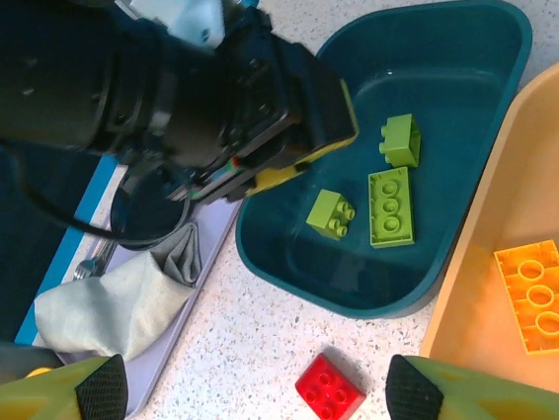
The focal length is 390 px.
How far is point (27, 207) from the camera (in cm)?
59.8
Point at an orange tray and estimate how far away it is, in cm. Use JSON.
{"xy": [518, 209], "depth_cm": 26.2}
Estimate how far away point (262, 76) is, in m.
0.162
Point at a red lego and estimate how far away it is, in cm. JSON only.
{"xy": [324, 388], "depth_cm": 28.2}
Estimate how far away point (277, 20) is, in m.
0.512
